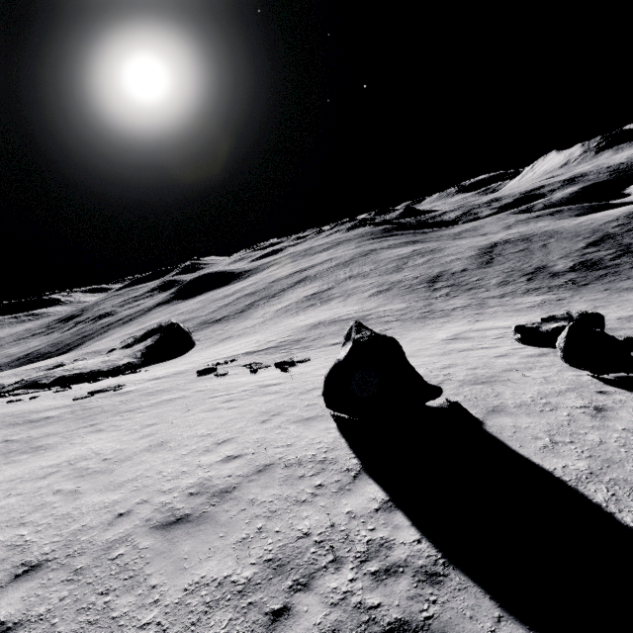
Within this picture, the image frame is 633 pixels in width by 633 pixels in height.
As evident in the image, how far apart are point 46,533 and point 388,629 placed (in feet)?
21.5

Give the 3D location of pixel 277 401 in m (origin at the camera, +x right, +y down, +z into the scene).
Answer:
(-1.40, 3.02, 11.31)

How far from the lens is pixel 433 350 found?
16.6 m

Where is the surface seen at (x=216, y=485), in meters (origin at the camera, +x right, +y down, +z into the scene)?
(-2.13, 3.57, 6.71)

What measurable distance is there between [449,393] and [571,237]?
49061 millimetres

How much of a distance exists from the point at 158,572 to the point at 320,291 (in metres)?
56.8

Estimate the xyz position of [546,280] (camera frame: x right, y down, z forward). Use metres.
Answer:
(23.73, -3.72, 32.66)

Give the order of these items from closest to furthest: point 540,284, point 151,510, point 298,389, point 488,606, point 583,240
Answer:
1. point 488,606
2. point 151,510
3. point 298,389
4. point 540,284
5. point 583,240

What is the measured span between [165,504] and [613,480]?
8023mm

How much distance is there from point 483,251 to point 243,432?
5269 centimetres

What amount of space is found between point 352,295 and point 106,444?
134 ft

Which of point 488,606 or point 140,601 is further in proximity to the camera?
point 140,601

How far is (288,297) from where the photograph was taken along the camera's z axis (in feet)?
220

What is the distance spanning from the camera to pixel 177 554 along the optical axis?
16.8 feet

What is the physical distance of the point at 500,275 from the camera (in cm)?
3778

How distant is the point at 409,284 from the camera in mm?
44344

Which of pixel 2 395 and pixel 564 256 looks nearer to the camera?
pixel 2 395

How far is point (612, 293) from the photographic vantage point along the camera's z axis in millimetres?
26172

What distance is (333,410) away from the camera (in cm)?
875

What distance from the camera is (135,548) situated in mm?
5371

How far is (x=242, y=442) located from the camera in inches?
330

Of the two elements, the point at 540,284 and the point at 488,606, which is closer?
the point at 488,606

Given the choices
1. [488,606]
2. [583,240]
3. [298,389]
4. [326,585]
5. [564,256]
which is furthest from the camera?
[583,240]
